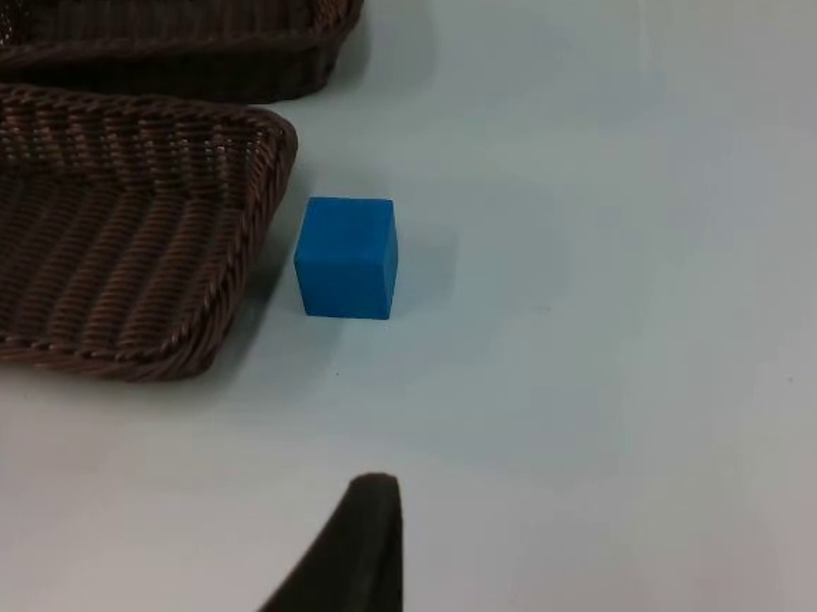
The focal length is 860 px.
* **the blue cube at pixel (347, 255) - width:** 5.9 cm
